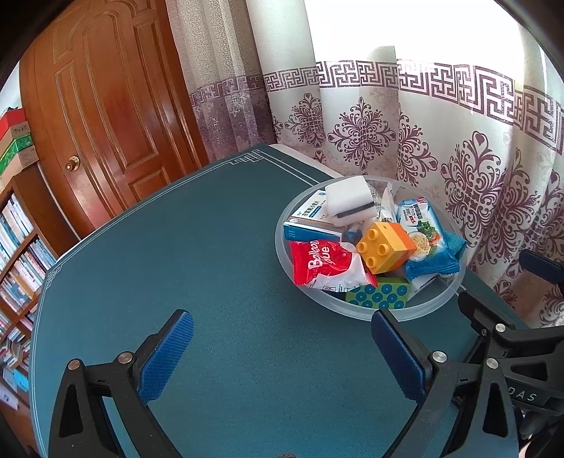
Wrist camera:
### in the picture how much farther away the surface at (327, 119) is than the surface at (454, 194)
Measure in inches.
5.1 inches

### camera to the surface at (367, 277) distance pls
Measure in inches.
6.4 inches

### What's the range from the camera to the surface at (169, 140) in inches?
31.3 inches

